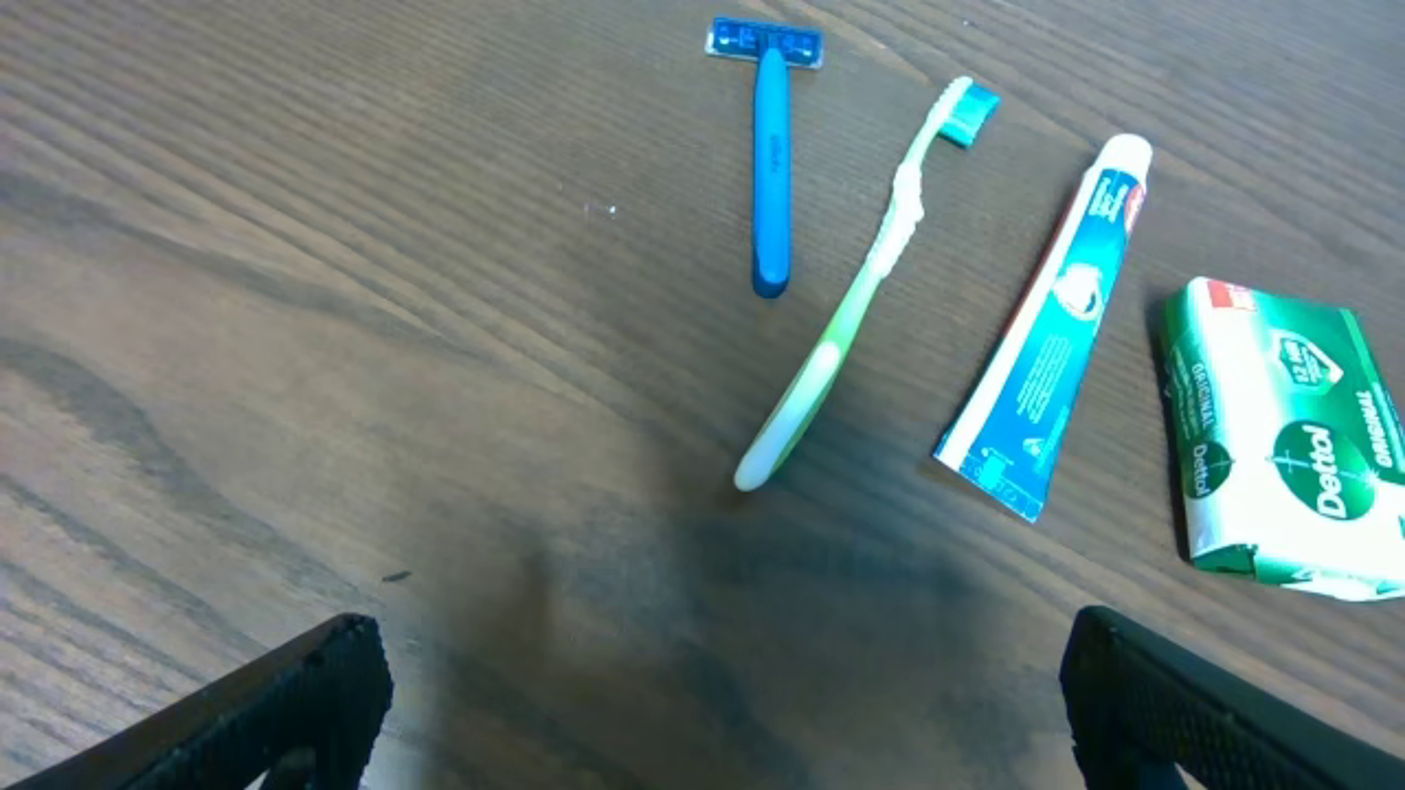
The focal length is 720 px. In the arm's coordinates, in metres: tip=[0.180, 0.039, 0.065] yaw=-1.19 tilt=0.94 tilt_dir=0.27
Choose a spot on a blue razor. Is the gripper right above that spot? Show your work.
Blue razor: at (778, 44)
Where the gripper would land: (649, 694)
Gap right in the picture ≈ 0.035 m
Gap up in the picture ≈ 0.217 m
Picture right, in the arm's axes = (cos(yaw), sin(yaw)) = (cos(-1.19), sin(-1.19)) = (0.372, -0.928)
Picture up, in the arm's axes = (-sin(yaw), cos(yaw)) = (0.928, 0.372)
Move = gap right * picture right + gap up * picture up = 0.035 * (0.372, -0.928) + 0.217 * (0.928, 0.372) = (0.214, 0.048) m
New position = tip + move = (0.180, 0.039) + (0.214, 0.048) = (0.394, 0.087) m
Length of the move = sqrt(0.214^2 + 0.048^2) = 0.219 m
Lined up (within 0.02 m)? 0.219 >= 0.02, so no
